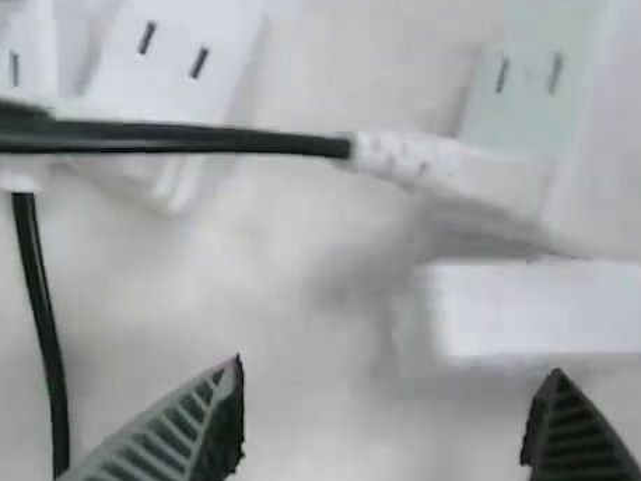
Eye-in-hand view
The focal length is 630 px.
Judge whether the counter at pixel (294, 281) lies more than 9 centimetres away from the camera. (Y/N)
Y.
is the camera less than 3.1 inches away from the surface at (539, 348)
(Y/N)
N.
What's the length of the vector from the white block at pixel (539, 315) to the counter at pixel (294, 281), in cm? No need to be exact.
6
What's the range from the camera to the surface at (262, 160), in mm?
162
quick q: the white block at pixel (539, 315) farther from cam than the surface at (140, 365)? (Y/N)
N.
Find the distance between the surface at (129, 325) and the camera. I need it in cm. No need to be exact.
16
